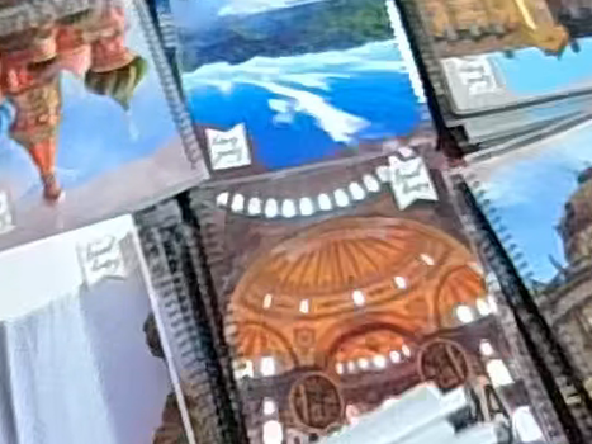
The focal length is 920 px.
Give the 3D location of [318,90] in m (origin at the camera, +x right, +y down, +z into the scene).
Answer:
(0.015, -0.084, 0.582)

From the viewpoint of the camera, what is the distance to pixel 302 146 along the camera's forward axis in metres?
0.562

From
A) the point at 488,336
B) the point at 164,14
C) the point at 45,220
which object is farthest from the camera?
the point at 164,14

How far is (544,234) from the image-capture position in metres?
0.522

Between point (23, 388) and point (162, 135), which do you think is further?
point (162, 135)

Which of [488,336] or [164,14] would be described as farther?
[164,14]

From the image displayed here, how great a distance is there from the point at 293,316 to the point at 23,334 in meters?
0.148

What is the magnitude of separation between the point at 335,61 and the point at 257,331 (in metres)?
0.192

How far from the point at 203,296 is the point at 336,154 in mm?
119

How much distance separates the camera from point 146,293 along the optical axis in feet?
1.705

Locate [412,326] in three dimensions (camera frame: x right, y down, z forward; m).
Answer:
(0.063, 0.056, 0.501)

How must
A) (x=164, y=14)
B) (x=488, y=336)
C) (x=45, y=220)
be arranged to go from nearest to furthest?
1. (x=488, y=336)
2. (x=45, y=220)
3. (x=164, y=14)

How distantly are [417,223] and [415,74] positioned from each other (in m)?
0.109

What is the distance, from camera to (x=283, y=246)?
1.734 ft

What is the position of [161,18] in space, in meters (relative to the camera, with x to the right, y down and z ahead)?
(-0.090, -0.136, 0.612)

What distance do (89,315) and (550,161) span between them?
28.2cm

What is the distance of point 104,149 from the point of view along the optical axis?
0.562 metres

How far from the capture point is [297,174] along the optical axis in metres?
0.553

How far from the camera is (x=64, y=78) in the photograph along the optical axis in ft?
1.945

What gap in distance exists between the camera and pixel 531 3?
0.606 meters

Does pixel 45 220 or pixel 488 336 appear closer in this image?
pixel 488 336

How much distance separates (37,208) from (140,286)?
8.3 cm

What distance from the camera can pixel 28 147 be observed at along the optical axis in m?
0.569
